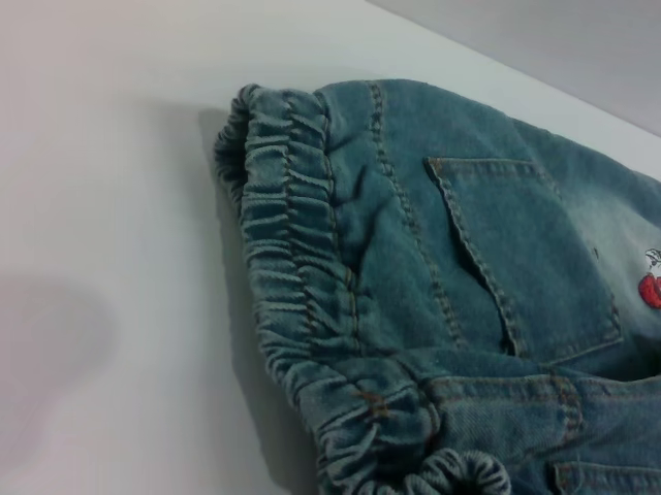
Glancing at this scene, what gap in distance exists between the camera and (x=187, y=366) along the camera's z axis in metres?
0.238

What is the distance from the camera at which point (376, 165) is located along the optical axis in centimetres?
33.3

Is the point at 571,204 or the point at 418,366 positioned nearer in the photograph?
the point at 418,366

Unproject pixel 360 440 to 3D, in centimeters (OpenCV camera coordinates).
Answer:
(1.3, 6.8, 22.9)

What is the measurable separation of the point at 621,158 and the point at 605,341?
0.803 ft

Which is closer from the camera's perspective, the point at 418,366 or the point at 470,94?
the point at 418,366

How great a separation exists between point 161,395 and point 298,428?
0.191 feet

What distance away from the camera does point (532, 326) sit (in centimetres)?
35.5

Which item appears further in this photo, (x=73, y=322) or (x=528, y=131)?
(x=528, y=131)

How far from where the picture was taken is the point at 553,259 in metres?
0.402

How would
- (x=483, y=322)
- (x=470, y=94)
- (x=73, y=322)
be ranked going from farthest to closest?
(x=470, y=94), (x=483, y=322), (x=73, y=322)

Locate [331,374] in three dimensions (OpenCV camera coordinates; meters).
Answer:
(0.003, 0.047, 0.240)

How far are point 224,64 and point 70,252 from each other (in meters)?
0.141

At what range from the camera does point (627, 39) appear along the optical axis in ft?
1.701

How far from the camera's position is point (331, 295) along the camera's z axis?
0.870ft

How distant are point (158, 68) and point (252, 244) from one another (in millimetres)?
104

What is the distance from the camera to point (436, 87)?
0.400m

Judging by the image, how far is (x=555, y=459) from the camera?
1.014 ft

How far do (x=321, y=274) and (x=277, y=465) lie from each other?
0.078 m

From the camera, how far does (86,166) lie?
0.253 metres

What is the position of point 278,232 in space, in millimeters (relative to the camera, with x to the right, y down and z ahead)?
(-19, -8, 266)

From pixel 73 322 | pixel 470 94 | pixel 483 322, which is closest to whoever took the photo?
pixel 73 322

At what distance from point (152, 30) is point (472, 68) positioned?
266 mm
